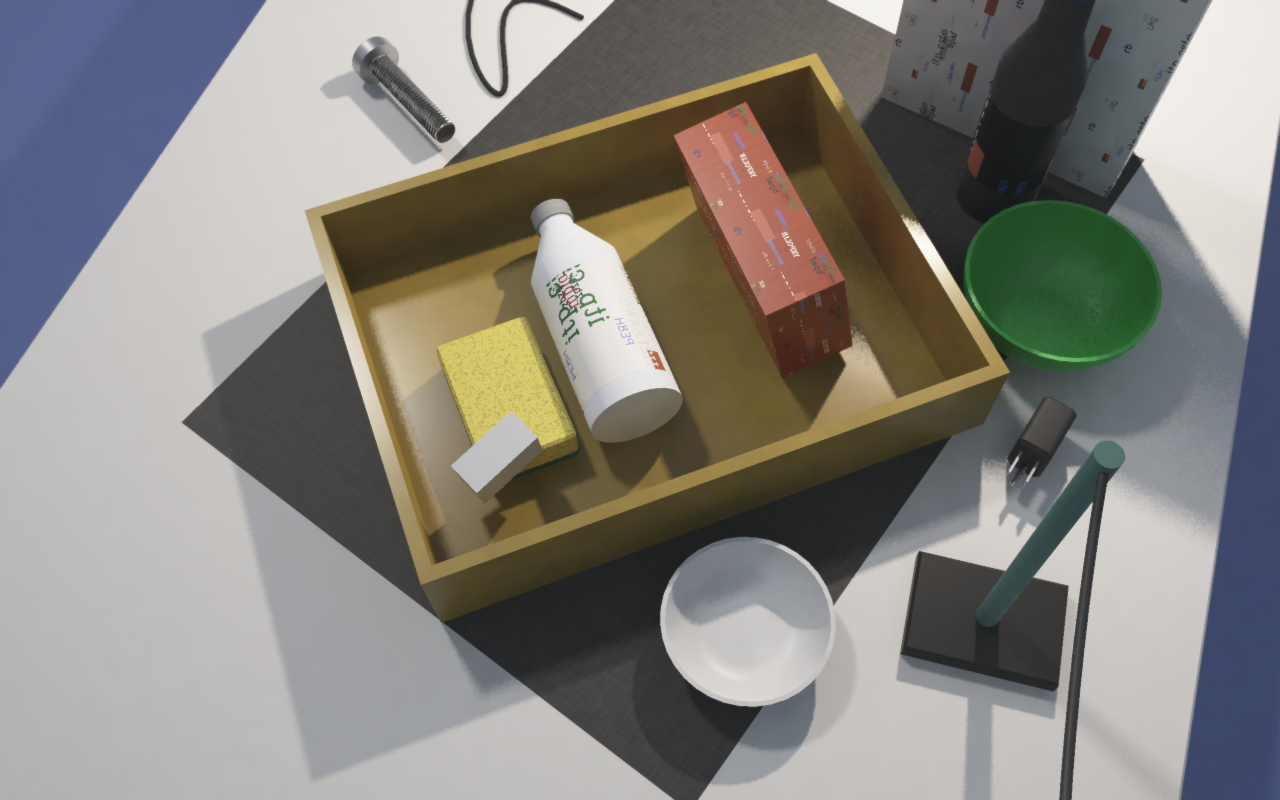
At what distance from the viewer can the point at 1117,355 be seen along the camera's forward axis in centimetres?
82.1

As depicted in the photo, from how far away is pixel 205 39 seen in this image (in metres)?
2.007

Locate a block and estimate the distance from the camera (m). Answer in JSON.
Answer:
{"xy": [497, 457], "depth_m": 0.779}

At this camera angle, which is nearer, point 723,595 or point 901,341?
point 723,595

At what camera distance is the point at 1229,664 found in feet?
4.877

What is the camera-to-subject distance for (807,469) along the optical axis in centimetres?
80.4

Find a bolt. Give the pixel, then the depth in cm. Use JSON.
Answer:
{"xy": [386, 72], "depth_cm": 98.6}

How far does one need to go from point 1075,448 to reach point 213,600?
0.598 metres

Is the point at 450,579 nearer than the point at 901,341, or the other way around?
the point at 450,579

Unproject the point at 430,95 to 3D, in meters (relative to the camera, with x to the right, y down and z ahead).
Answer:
(-0.175, -0.254, 1.009)

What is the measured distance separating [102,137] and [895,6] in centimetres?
137.8

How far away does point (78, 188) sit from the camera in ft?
6.122

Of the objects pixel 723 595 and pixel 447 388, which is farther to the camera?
pixel 447 388

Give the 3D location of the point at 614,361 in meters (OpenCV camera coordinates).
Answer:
(-0.017, -0.026, 0.806)

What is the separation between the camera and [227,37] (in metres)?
2.008

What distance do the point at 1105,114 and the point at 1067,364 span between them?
0.657 ft

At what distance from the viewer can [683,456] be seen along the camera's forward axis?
2.774 ft

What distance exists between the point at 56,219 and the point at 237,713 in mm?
1328

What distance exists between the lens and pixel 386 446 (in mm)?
773
